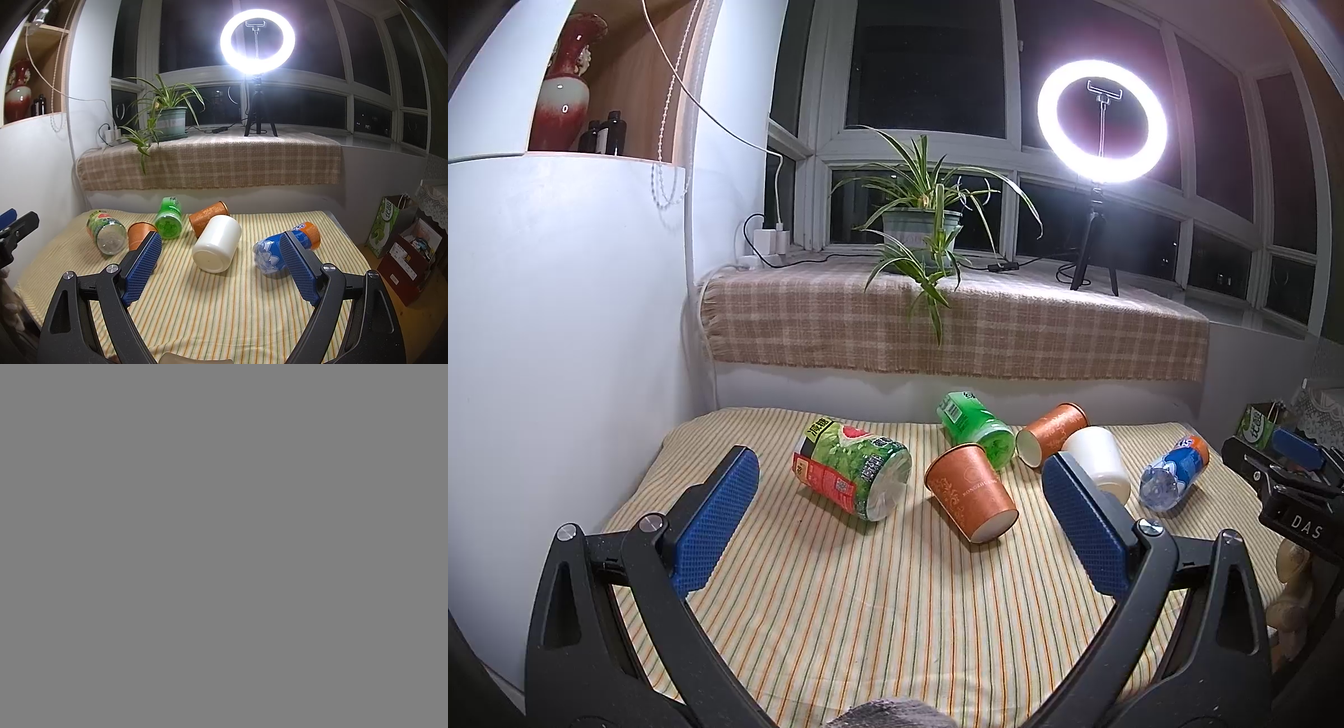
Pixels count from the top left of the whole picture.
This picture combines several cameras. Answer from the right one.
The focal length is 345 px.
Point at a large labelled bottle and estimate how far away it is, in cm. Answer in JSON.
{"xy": [854, 468], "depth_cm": 29.4}
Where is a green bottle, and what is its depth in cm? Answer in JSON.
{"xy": [972, 429], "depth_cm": 38.9}
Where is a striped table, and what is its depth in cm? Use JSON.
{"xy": [840, 616], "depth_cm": 21.0}
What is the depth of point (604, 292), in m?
0.303
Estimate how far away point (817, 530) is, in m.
0.300
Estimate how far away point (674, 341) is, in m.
0.467
